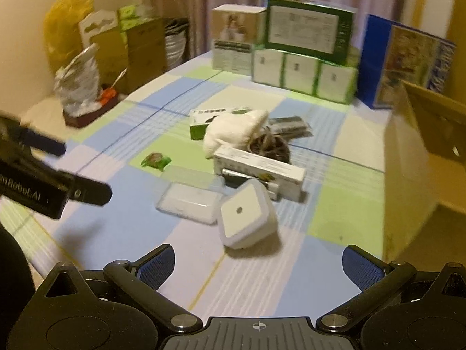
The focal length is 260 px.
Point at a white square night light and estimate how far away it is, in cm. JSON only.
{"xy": [246, 219], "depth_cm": 26.2}
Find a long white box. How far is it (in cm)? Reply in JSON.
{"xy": [259, 169], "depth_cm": 33.2}
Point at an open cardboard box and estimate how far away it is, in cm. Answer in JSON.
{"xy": [458, 184], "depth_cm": 38.9}
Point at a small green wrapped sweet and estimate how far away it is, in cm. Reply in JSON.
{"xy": [155, 160], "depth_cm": 36.9}
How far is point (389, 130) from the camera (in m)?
0.432
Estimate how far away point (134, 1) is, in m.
1.492
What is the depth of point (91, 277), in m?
0.073
